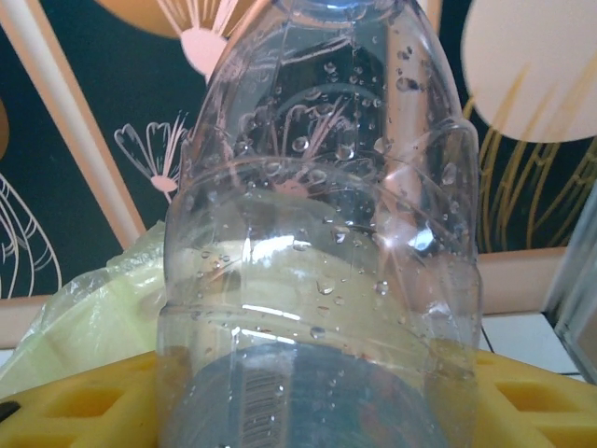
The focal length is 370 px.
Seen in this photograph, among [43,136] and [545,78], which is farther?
[43,136]

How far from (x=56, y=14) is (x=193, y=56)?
12.2 cm

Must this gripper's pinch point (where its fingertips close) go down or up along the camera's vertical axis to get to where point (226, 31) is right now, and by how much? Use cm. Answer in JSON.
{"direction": "up", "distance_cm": 21.5}

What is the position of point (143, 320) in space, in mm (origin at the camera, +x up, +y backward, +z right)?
(-73, -291, -123)

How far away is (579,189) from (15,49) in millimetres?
628

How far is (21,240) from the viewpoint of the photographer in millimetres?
483

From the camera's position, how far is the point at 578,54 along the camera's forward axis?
352mm

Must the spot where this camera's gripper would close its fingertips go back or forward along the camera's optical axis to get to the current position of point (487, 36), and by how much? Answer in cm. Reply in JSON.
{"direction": "forward", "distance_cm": 24.8}

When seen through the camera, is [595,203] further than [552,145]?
Yes

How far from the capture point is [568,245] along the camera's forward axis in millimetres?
496

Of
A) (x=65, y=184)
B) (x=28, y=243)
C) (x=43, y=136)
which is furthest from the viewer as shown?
(x=28, y=243)

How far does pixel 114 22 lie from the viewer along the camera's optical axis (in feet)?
1.086

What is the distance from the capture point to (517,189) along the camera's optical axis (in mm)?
444

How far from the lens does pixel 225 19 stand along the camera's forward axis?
0.330 m

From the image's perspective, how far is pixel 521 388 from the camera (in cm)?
6.9

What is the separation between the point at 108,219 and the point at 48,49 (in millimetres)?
199

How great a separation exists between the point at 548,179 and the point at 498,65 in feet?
0.535

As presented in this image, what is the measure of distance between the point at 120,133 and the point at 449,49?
34.5 centimetres

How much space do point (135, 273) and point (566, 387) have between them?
0.265 metres

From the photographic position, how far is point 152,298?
0.284 meters

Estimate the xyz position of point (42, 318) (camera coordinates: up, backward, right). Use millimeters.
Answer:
(-61, -247, -173)

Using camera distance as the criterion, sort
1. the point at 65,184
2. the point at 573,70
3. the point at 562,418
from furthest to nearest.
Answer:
the point at 65,184 > the point at 573,70 > the point at 562,418

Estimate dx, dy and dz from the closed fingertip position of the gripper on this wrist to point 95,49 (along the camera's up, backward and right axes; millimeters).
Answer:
(203, -251, -193)

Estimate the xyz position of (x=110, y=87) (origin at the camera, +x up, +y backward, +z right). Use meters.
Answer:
(0.141, -0.366, -0.188)

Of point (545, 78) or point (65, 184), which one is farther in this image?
point (65, 184)

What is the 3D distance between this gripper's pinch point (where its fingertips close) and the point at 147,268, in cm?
21.3

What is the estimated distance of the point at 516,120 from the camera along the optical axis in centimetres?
39.1
